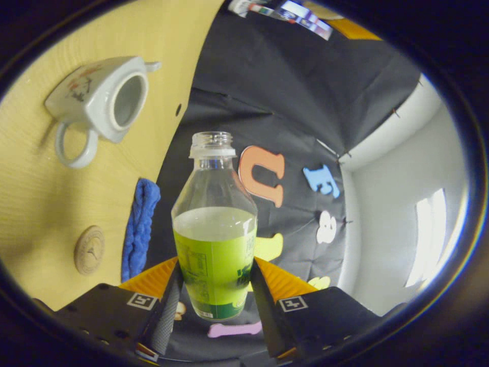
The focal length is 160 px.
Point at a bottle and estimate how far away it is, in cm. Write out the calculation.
Location: (213, 209)
Opposite edges: (173, 231), (256, 221)
Apparent size = √((256 − 173)² + (231 − 221)²) = 84 px
Actual size ≈ 5.3 cm
Depth = focal length × actual size / apparent size = 160 × 5.3 / 84 = 10.1 cm
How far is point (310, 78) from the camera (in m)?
0.677
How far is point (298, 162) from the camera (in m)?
1.031
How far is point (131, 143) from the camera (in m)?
0.315
